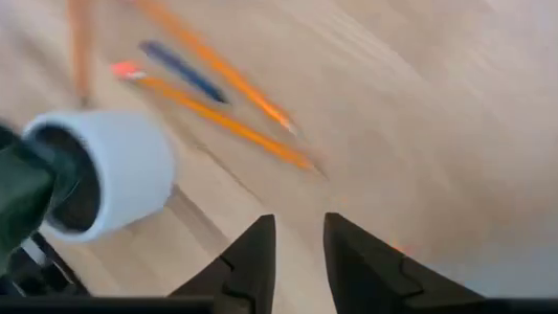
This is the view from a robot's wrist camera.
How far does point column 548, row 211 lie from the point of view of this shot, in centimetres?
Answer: 19.8 centimetres
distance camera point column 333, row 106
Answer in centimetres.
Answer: 23.3 centimetres
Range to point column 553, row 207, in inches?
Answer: 7.8 inches
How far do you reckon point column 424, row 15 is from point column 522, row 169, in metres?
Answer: 0.106 metres
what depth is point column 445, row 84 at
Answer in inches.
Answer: 8.1 inches
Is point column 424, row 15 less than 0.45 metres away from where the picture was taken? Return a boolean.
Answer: True
